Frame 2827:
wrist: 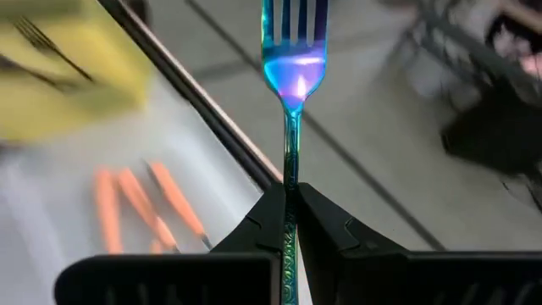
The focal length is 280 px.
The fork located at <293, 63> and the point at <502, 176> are 2.63 m apart.
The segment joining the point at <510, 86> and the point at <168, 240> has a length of 2.17 m.
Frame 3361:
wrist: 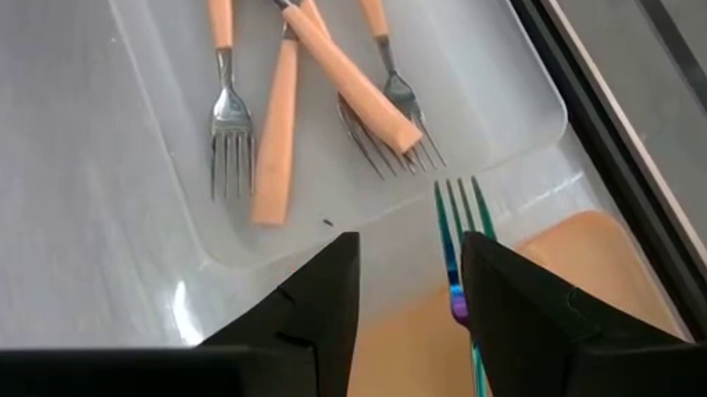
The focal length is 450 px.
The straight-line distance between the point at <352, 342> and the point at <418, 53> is 0.23 m.
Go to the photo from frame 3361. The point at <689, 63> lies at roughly 1.31 m from the camera.
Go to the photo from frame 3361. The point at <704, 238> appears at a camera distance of 1.19 m.
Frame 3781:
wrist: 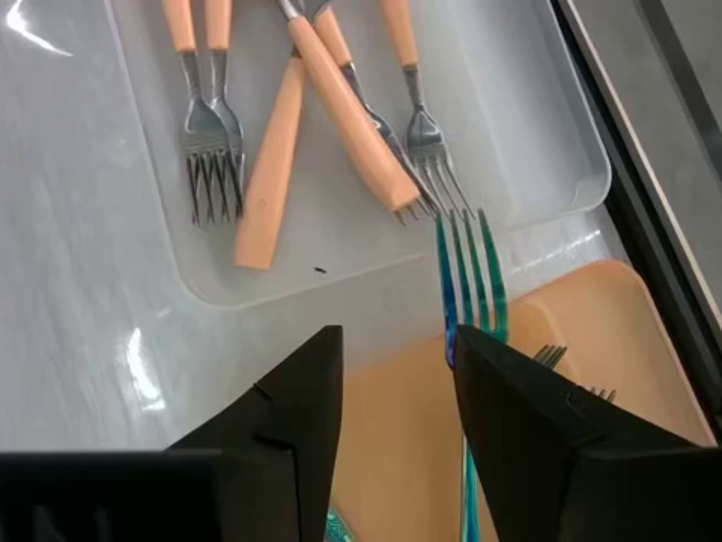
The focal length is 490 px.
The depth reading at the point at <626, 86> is 1.32 m.
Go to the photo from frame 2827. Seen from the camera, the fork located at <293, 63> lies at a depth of 0.10 m.
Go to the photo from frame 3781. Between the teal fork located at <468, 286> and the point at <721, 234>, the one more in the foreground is the teal fork located at <468, 286>.
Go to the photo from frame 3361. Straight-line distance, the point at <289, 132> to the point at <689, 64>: 1.55 m.
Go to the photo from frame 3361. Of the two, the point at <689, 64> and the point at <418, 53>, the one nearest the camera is the point at <418, 53>.
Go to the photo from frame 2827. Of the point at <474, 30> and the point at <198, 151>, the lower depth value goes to the point at <198, 151>.
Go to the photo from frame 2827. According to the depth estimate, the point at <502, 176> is 2.06 m from the camera.
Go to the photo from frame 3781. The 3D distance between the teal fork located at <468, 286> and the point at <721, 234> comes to 1.45 m.
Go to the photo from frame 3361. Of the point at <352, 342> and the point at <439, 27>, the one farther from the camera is the point at <439, 27>.
